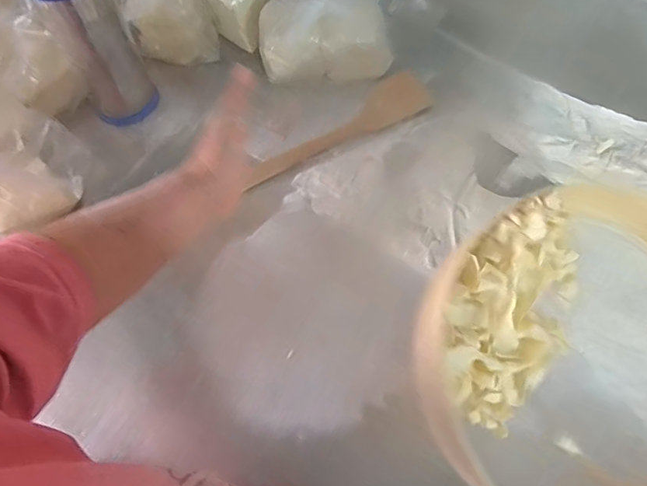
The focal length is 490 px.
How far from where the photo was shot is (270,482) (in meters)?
0.502

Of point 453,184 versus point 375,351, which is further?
point 453,184

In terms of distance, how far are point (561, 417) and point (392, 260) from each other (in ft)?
0.882

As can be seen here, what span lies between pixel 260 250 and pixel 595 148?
49.8 cm

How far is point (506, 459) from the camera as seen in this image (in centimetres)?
56.4

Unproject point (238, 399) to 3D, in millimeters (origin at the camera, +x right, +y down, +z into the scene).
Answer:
(-94, 174, 549)

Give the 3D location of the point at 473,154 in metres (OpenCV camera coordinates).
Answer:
(0.214, -0.126, 0.694)

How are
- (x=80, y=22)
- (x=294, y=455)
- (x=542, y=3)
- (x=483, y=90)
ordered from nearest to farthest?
(x=294, y=455)
(x=80, y=22)
(x=542, y=3)
(x=483, y=90)

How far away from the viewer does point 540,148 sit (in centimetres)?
70.5

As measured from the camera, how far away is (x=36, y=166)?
631mm

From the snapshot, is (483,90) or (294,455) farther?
(483,90)

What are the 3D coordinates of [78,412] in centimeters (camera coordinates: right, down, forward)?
(-27.2, 18.8, 54.8)

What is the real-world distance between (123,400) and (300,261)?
10.26 inches

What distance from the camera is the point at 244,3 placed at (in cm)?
71.7

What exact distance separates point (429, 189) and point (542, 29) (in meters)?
0.281

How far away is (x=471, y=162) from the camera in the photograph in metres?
0.690

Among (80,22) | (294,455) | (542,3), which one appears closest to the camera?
(294,455)

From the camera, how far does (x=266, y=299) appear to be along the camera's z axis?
0.611 meters

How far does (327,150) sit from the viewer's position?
70.1 centimetres

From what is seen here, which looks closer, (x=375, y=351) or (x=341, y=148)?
(x=375, y=351)

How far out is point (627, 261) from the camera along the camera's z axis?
0.617 meters

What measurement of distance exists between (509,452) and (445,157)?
1.266 ft

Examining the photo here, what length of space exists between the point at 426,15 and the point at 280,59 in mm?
265
